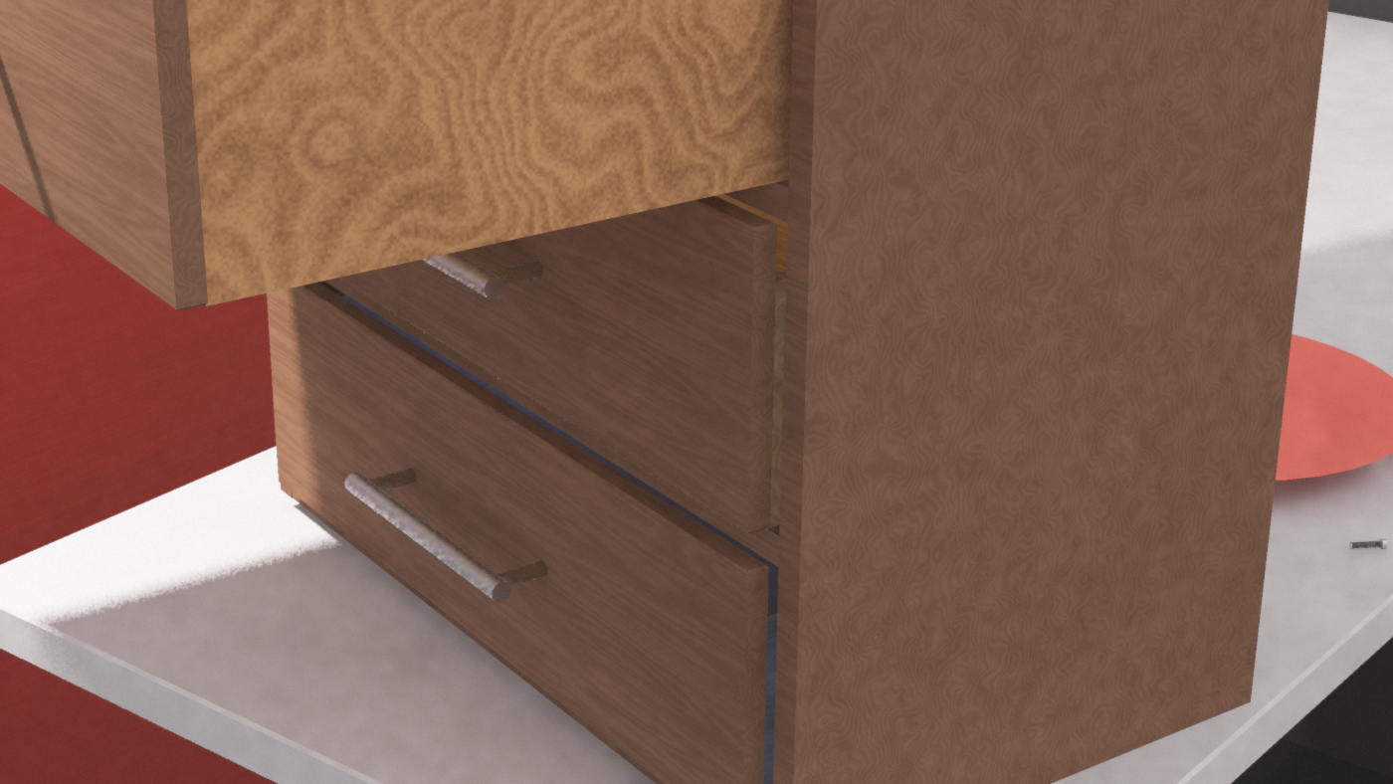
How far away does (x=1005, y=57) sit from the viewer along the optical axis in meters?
1.032

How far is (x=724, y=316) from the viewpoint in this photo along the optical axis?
3.427ft

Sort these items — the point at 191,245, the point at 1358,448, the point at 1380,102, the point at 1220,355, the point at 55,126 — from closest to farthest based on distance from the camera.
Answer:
the point at 191,245 → the point at 55,126 → the point at 1220,355 → the point at 1358,448 → the point at 1380,102

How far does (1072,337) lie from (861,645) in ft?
0.547

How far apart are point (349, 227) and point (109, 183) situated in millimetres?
87

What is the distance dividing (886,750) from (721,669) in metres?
0.088

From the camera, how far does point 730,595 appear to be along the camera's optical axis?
42.88 inches

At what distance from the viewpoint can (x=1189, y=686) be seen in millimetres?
1249

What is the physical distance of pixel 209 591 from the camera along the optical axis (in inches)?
54.50

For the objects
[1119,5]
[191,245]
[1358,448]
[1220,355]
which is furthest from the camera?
[1358,448]

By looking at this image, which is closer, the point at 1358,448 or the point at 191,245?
the point at 191,245

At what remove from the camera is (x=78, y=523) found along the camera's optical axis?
6.311 feet

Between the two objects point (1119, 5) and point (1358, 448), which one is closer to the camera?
point (1119, 5)

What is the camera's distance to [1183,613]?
1.226 meters

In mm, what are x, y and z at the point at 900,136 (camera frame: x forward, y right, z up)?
(1013, 83, 104)

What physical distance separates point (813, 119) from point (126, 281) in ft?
3.403

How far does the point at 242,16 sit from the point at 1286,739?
2.290 metres

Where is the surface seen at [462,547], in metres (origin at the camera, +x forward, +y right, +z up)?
(1.295, -0.122, -0.081)

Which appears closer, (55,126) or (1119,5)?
(55,126)

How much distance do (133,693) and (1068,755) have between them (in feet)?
1.602

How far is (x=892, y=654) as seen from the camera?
1112mm

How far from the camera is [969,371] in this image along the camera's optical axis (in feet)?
3.548

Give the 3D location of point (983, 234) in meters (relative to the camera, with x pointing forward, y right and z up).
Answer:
(1.059, 0.122, 0.067)
